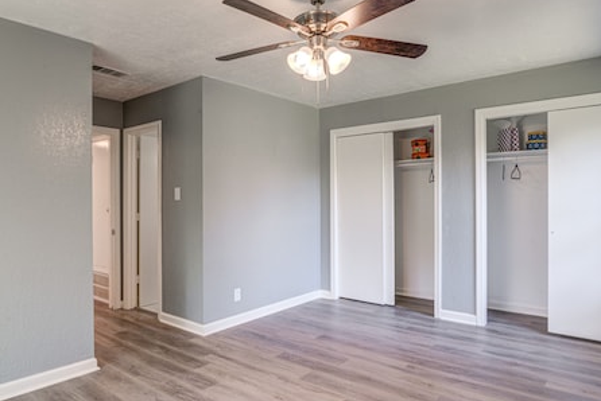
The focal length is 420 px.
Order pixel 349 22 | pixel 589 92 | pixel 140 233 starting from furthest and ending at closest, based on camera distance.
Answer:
pixel 140 233 > pixel 589 92 > pixel 349 22

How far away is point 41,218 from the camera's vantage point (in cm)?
277

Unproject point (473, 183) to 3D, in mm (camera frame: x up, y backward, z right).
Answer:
(174, -4391, 1744)

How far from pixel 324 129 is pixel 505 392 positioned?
354 centimetres

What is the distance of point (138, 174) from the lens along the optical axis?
4797 millimetres

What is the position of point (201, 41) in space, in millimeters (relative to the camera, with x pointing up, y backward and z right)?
(1201, -3076, -750)

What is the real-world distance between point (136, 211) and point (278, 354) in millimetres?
2442

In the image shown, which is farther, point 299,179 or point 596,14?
point 299,179

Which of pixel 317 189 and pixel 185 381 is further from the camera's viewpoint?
pixel 317 189

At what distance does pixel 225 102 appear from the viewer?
4.18 m

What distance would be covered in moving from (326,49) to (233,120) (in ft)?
6.72

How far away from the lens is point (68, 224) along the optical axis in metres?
2.92

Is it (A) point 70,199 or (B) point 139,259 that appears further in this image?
(B) point 139,259

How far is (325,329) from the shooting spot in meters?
4.23

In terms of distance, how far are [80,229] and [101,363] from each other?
3.61 ft

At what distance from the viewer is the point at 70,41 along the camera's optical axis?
294 centimetres

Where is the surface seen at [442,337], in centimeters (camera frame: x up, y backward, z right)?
(-127, -403, 131)

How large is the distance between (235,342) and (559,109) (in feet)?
11.8

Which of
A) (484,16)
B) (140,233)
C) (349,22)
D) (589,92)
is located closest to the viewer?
(349,22)

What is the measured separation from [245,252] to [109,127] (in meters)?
2.17

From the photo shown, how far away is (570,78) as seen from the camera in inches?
152

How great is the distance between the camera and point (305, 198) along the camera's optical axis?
17.2ft

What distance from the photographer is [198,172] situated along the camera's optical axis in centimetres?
397
